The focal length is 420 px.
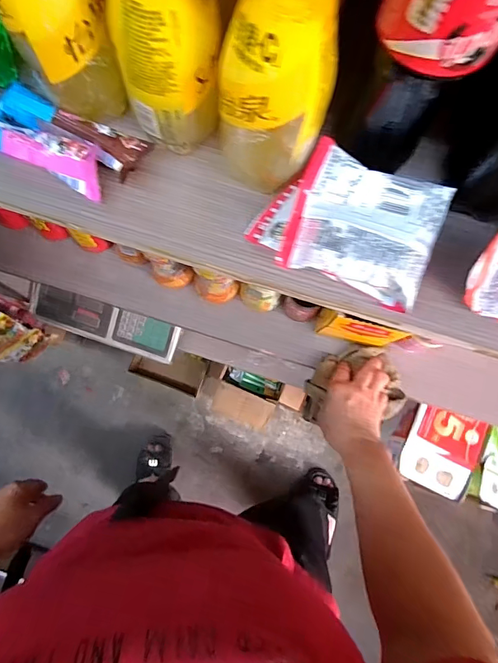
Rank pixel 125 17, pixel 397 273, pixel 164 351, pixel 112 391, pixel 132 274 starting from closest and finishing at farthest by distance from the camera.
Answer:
pixel 125 17 < pixel 397 273 < pixel 132 274 < pixel 164 351 < pixel 112 391

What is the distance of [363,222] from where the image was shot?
0.916 feet

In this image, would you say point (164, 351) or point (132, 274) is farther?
point (164, 351)

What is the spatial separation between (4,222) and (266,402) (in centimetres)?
76.0

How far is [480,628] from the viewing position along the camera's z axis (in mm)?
336

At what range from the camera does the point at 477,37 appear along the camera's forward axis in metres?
0.186

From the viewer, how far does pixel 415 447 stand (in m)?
0.727

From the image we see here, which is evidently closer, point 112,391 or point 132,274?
point 132,274

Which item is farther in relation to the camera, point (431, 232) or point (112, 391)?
point (112, 391)

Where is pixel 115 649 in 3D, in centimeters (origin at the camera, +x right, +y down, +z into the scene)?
(-6.4, 15.1, 21.1)

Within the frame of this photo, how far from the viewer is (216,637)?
0.710 ft

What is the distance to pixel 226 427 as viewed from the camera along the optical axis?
127.8 cm

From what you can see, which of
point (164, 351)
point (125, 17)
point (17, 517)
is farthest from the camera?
point (164, 351)

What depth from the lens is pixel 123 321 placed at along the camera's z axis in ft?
2.803

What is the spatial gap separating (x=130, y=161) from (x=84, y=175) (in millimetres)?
35

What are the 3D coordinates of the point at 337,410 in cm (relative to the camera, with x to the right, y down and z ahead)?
(10.5, 9.2, 51.9)

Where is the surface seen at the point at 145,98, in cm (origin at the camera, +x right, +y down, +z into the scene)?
(-6.6, -14.9, 25.1)

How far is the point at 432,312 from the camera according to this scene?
1.014ft

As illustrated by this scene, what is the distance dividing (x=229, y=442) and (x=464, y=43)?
1.187 meters

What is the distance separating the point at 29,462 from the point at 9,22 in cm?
129.0

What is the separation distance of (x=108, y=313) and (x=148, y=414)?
0.532 metres

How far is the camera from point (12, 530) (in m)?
0.473

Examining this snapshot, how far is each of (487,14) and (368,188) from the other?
0.373 feet
